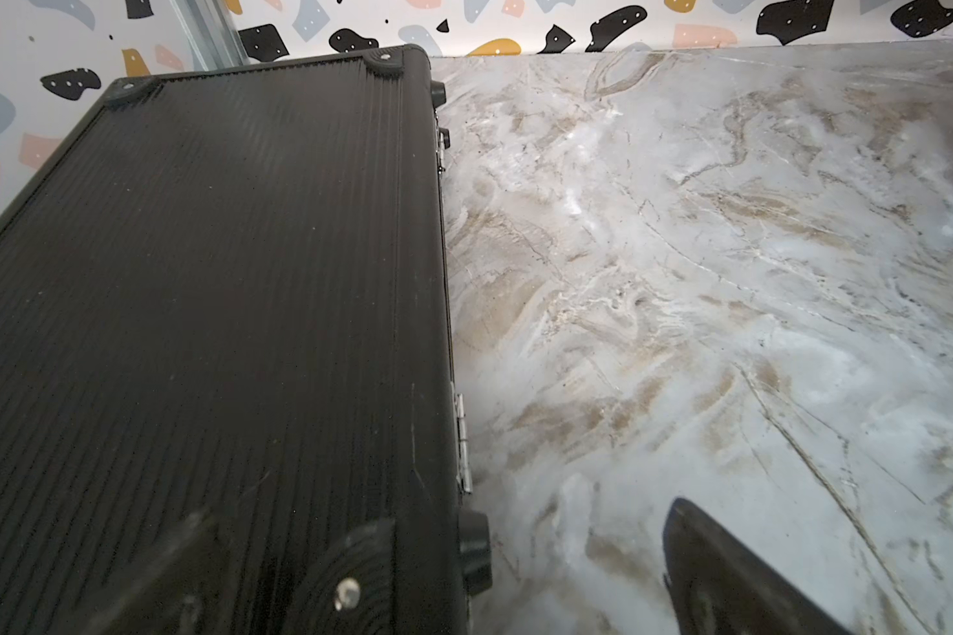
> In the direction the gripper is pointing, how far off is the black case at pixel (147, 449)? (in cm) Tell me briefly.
2.5 cm from the fingertips.
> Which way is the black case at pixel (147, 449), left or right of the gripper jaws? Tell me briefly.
I'm going with left.
